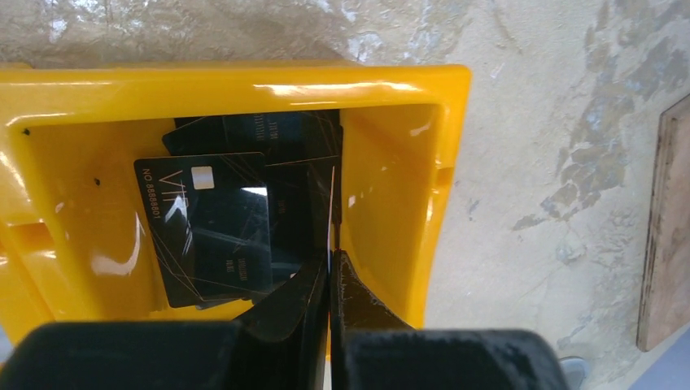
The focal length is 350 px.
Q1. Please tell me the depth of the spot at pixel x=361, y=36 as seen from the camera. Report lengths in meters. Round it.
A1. ~0.16 m

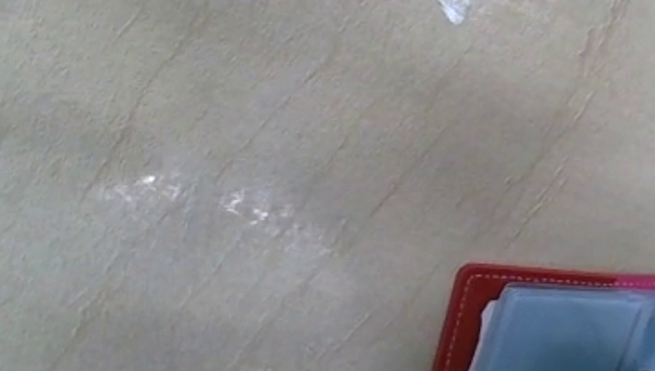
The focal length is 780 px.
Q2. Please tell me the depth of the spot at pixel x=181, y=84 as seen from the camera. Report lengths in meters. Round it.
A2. ~0.20 m

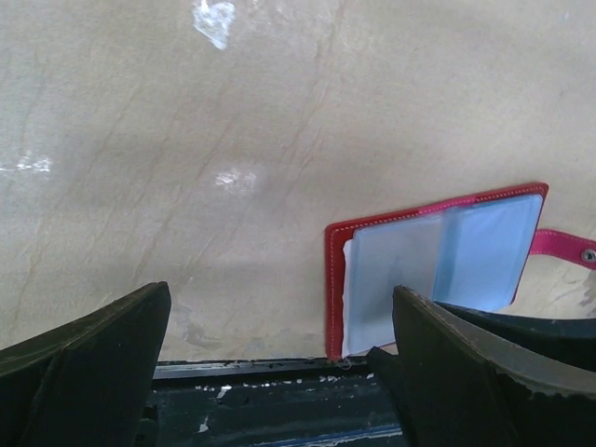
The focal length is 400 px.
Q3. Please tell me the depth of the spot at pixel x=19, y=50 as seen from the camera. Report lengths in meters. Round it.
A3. ~0.14 m

